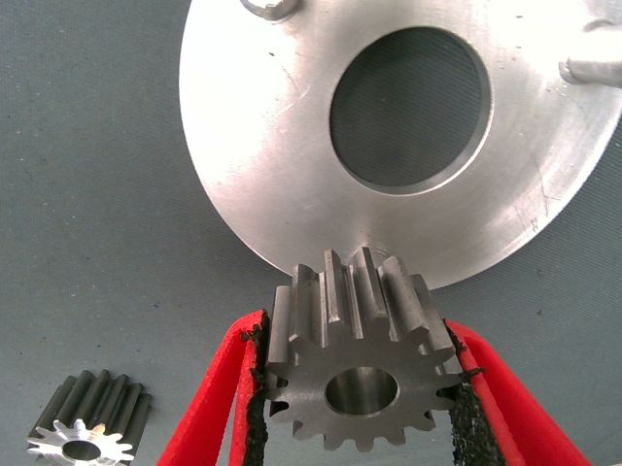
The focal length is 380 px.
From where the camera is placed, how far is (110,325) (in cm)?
15.3

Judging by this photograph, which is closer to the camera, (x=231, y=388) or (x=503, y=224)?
(x=231, y=388)

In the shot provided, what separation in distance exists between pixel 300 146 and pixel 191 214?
0.151ft

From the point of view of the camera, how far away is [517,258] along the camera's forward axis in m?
0.149

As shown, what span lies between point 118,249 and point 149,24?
76 millimetres

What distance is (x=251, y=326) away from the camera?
83 mm

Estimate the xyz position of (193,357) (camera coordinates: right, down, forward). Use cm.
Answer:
(-5.4, 5.3, 16.5)

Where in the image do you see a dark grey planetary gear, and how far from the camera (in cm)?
[358,361], 7.5 cm

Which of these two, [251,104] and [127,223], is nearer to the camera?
[251,104]

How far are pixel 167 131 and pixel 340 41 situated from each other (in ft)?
0.191

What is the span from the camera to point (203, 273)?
14.3 cm

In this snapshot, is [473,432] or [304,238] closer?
[473,432]

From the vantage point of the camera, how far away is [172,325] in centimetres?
15.5

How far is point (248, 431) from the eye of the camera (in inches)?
2.66

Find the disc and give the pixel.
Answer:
[271,146]

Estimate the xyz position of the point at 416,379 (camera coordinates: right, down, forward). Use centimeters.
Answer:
(2.0, 2.9, 7.7)

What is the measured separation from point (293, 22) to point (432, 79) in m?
0.044

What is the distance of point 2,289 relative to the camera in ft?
0.458

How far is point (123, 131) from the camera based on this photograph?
0.115 metres
